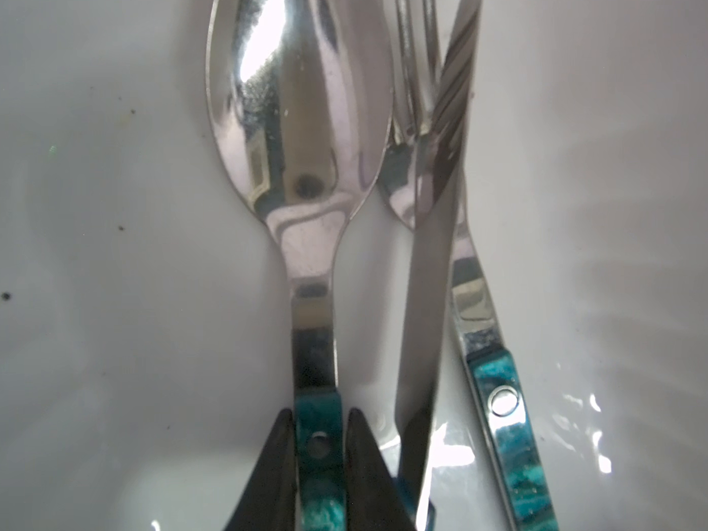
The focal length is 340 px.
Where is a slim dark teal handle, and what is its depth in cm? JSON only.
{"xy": [492, 369], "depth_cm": 9.1}
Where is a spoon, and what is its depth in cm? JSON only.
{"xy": [297, 64], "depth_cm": 7.8}
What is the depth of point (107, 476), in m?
0.095
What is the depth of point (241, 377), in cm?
9.7
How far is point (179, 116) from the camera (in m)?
0.085
